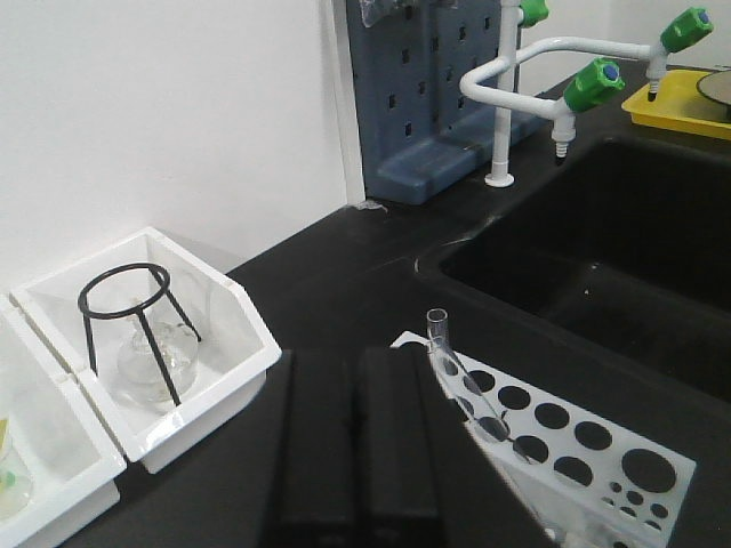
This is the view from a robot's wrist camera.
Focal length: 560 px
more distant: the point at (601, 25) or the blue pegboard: The point at (601, 25)
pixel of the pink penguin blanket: No pink penguin blanket visible
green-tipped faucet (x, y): (539, 105)
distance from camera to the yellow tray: 1.064 meters
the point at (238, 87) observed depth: 0.680 meters
